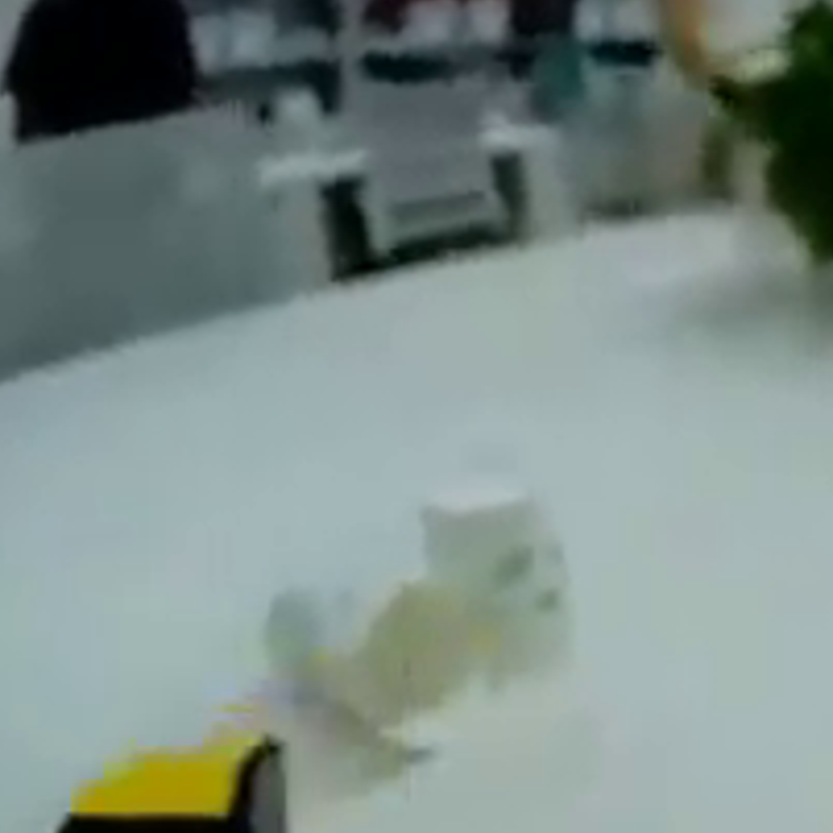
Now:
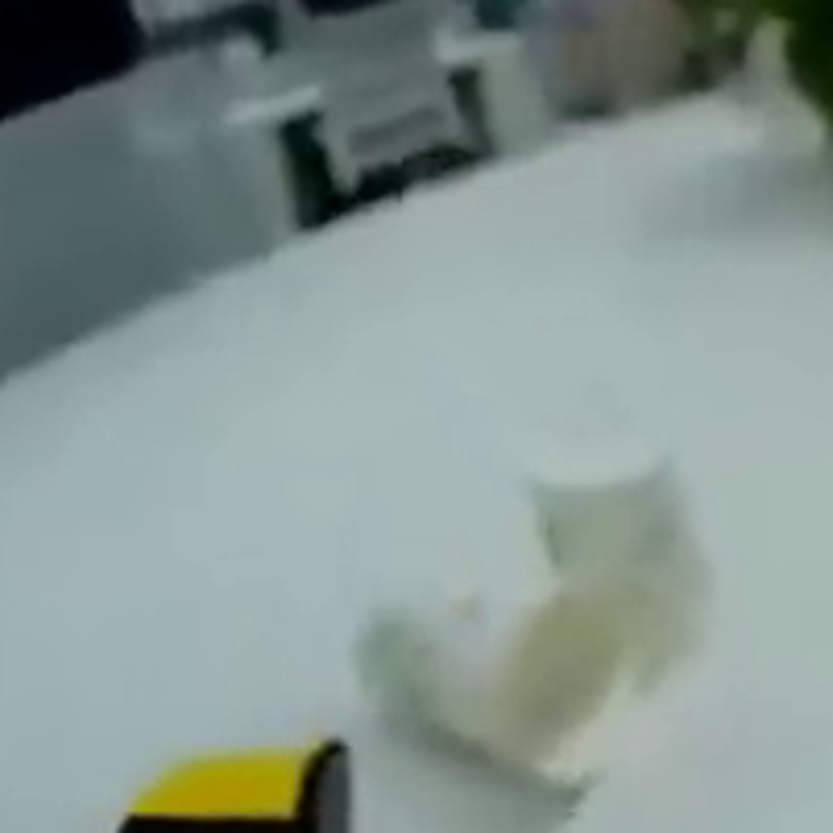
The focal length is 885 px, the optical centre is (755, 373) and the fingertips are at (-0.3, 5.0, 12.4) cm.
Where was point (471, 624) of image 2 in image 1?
[347, 607]
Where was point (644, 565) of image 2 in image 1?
[505, 581]
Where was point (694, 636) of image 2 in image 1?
[550, 650]
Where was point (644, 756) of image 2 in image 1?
[479, 741]
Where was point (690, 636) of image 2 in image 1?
[546, 649]
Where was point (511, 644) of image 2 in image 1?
[374, 624]
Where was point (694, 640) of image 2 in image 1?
[550, 654]
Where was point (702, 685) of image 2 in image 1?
[556, 696]
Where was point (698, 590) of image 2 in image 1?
[552, 614]
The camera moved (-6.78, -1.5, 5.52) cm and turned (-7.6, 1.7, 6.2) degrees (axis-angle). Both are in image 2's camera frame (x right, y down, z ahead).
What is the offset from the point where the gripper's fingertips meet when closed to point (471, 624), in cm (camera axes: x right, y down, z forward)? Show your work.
In image 1: (347, 607)
Lens distortion: too large to triangulate
Depth by eye ≈ 25.3 cm
Right of the camera ≈ -8.7 cm
Down from the camera ≈ 7.7 cm
Offset = (right, down, depth) - fingertips = (-8.7, 7.7, 25.3) - (-0.3, 5.0, 12.4) = (-8.4, 2.7, 12.9) cm
Between the fingers? no
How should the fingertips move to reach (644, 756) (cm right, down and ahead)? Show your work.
In image 1: (479, 741)
Lens distortion: too large to triangulate
Depth by eye ≈ 28.3 cm
Right of the camera ≈ -3.8 cm
Down from the camera ≈ 13.2 cm
Offset = (right, down, depth) - fingertips = (-3.8, 13.2, 28.3) - (-0.3, 5.0, 12.4) = (-3.5, 8.2, 15.9) cm
Between the fingers? no
